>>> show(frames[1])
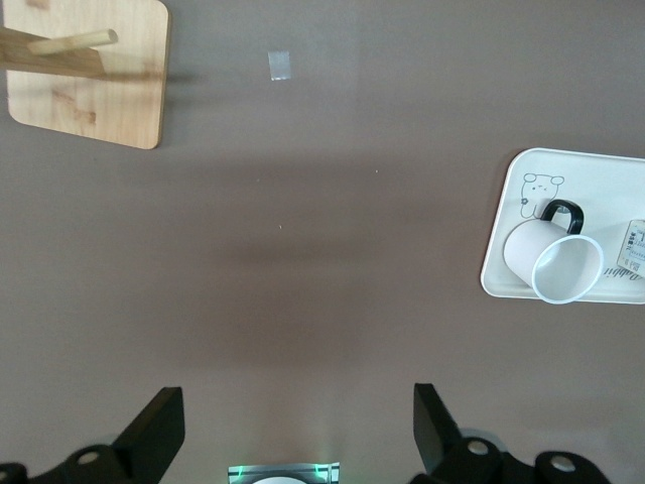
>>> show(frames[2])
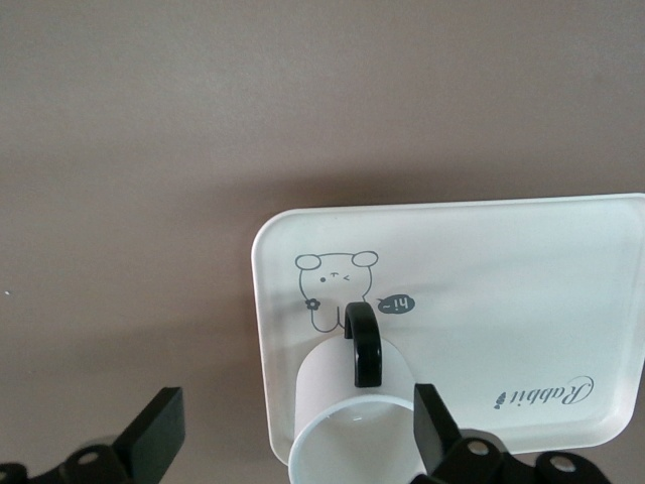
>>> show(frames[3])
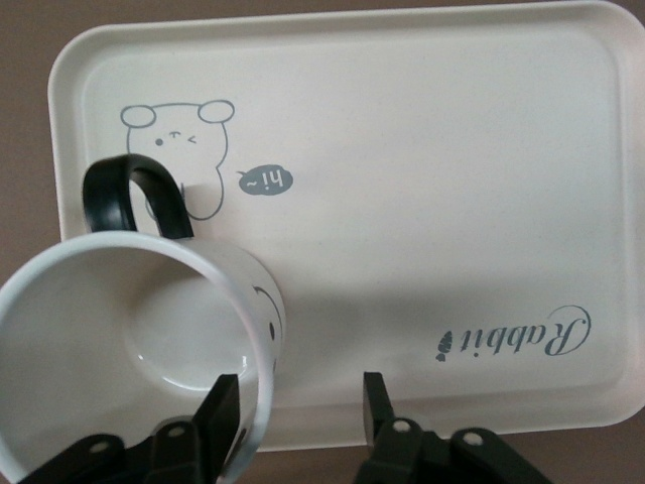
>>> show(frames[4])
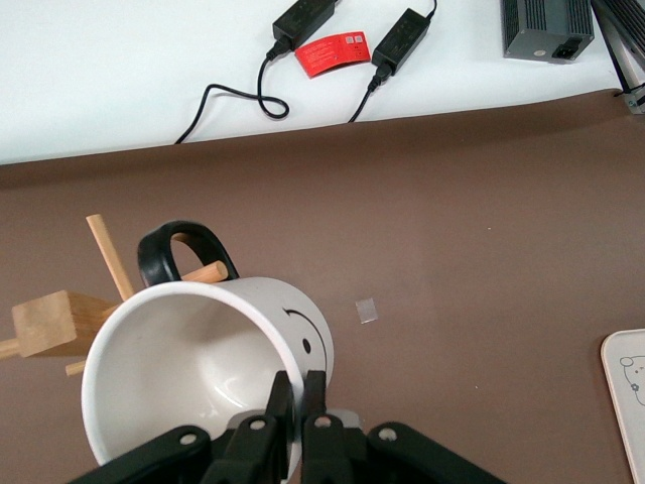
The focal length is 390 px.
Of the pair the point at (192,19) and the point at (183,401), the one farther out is the point at (192,19).
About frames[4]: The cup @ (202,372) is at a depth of 205 mm.
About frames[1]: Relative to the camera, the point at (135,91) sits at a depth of 442 mm.
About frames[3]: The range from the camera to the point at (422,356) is 211 mm.
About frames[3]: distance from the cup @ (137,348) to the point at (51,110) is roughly 127 mm
